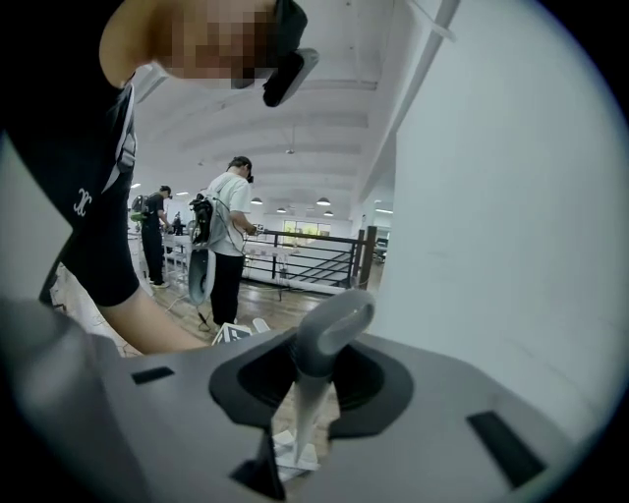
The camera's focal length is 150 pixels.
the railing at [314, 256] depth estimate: 2653 millimetres.
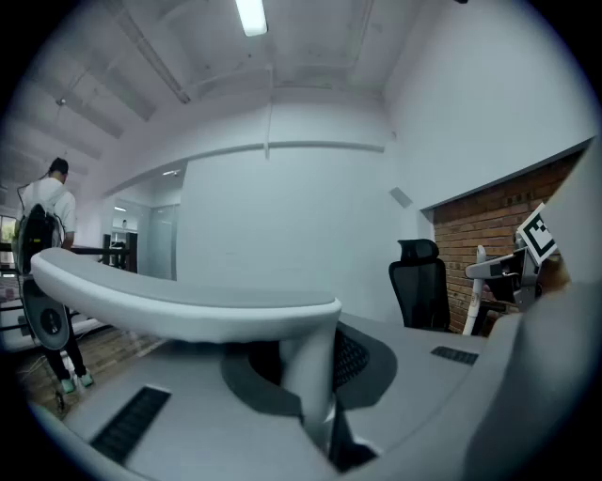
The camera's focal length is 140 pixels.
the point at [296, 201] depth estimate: 1266 millimetres.
